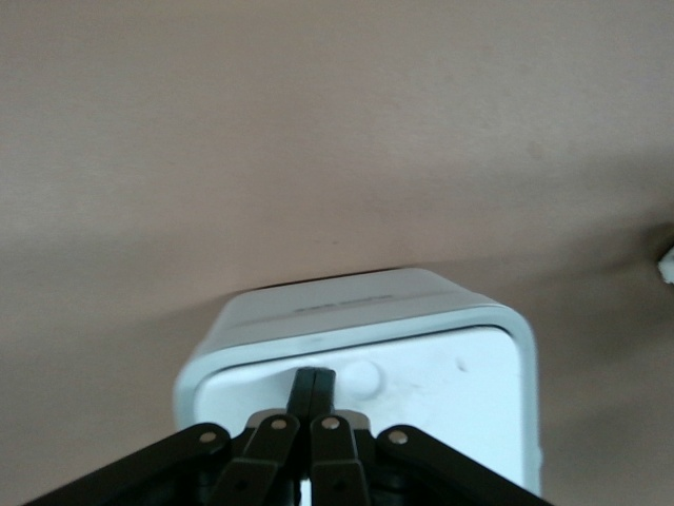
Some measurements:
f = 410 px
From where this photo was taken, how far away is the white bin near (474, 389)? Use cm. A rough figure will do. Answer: 17 cm
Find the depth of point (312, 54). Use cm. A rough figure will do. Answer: 25 cm
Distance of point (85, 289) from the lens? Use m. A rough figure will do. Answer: 0.26 m
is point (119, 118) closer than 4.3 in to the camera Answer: nope
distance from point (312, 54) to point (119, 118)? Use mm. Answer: 122 mm
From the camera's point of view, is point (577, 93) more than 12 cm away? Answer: yep
